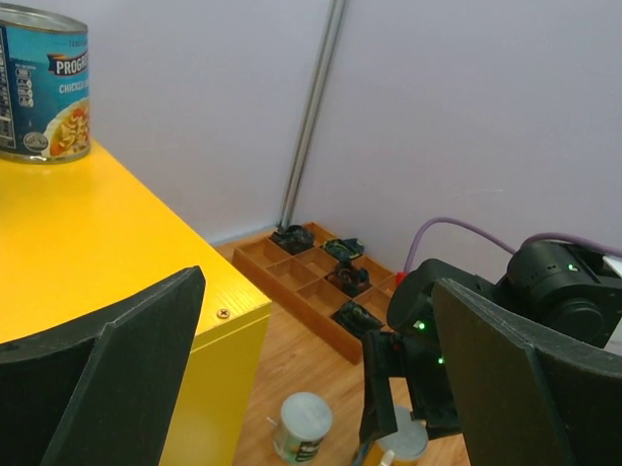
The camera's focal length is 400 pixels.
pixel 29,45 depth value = 0.300 m.
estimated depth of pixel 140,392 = 0.102 m.
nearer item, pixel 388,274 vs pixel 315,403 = Pixel 315,403.
